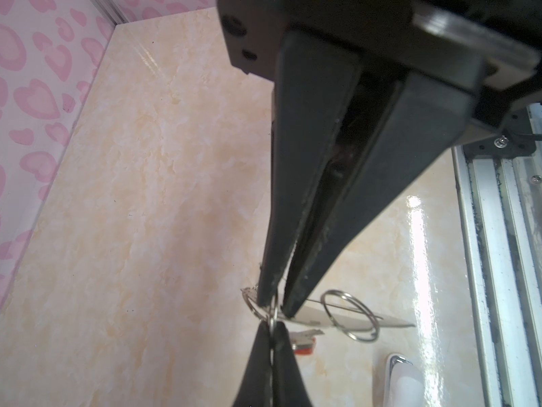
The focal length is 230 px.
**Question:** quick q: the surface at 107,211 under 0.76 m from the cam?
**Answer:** yes

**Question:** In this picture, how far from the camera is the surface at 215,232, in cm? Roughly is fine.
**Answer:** 35 cm

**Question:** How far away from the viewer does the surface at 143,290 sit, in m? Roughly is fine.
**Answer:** 0.35 m

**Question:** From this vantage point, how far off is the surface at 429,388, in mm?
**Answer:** 241 mm

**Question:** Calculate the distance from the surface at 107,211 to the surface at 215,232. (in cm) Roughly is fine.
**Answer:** 22 cm

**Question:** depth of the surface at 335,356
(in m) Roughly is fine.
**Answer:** 0.27 m

